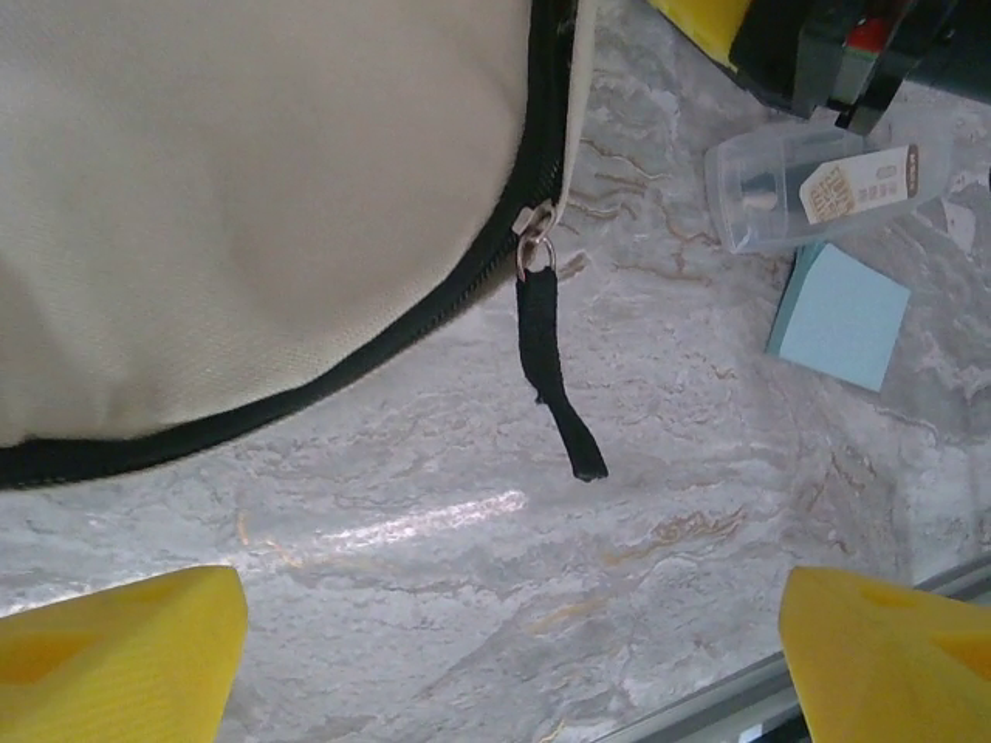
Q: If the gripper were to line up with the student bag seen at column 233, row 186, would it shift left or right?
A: Left
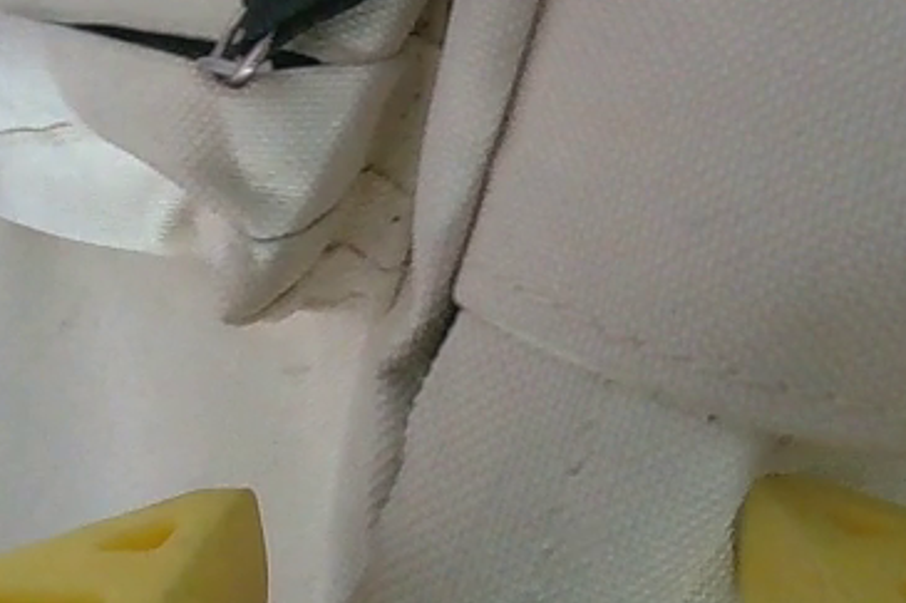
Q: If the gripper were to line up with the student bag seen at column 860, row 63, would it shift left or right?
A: Right
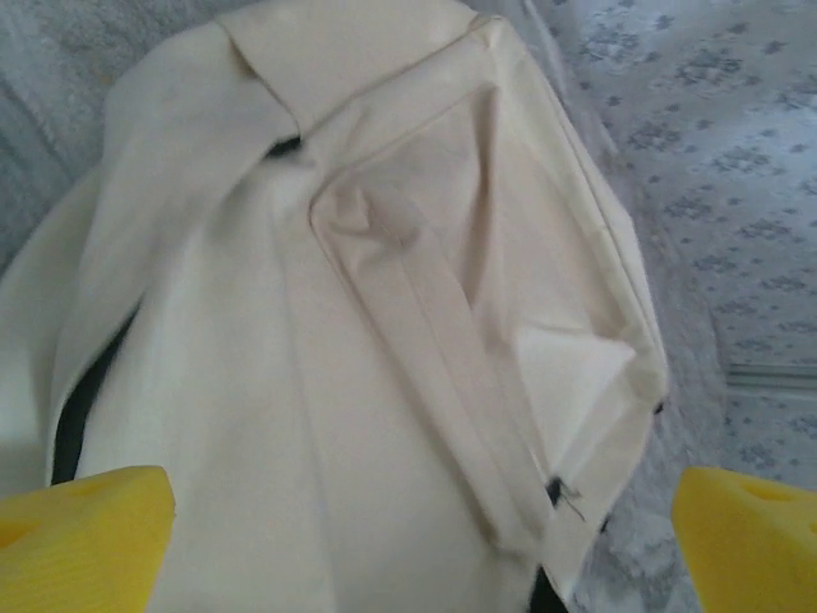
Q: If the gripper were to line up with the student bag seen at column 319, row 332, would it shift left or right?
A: Left
